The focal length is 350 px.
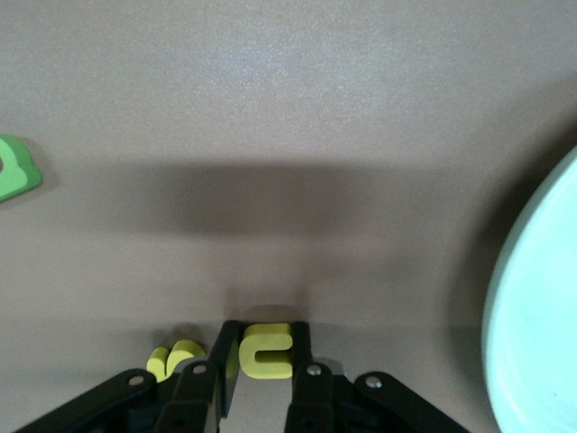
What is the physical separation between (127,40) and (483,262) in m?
0.17

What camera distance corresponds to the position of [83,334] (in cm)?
15.8

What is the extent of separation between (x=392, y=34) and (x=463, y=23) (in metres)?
0.03

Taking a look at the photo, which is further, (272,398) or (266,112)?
(272,398)

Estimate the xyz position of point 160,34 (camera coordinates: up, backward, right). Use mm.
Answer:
(68, -129, -48)

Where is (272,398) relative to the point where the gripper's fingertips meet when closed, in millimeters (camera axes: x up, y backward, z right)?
(-26, -2, 2)

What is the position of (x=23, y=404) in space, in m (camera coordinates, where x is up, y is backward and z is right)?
(-0.089, -0.166, -0.128)

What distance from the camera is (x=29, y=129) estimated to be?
0.14 m

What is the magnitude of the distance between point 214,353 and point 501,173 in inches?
5.25

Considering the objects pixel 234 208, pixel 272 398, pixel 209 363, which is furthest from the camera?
pixel 272 398

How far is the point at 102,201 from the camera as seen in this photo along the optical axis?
143mm

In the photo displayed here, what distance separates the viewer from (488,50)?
0.13 m

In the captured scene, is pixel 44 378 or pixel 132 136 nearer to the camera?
pixel 132 136

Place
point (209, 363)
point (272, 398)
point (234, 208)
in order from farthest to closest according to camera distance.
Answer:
point (272, 398) → point (234, 208) → point (209, 363)

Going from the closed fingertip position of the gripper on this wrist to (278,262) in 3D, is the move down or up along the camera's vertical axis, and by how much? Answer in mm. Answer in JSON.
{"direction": "up", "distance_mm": 41}

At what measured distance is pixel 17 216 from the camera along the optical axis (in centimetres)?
14.5

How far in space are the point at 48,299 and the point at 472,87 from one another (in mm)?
199

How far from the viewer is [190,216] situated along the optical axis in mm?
145

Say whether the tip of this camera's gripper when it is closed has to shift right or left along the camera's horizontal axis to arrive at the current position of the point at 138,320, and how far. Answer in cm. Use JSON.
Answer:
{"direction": "left", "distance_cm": 5.8}

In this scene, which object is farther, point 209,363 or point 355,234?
point 355,234

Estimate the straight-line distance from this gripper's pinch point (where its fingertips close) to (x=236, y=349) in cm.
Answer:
2.0

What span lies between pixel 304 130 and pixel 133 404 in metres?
0.11

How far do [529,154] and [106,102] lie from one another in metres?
0.17

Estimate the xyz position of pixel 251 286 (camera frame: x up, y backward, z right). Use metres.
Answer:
(-0.030, -0.152, -0.017)

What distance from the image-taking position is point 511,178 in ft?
0.46

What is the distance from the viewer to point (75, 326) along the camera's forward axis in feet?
0.51

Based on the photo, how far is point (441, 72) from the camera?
132 millimetres
